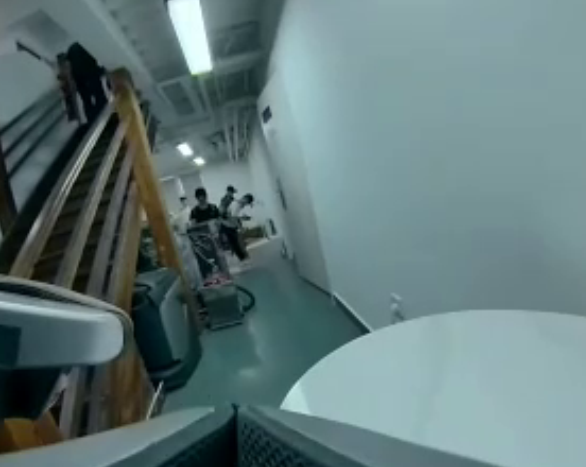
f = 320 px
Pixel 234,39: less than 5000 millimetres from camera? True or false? True.
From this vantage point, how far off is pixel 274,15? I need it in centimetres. Approx. 207.4 centimetres.
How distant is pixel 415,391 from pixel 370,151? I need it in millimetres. Approx. 1105 millimetres.
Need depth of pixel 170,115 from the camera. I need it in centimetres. Approx. 370.7 centimetres.
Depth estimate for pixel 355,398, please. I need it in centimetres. Approx. 43.8 centimetres.
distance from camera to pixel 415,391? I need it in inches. Approx. 16.5 inches.
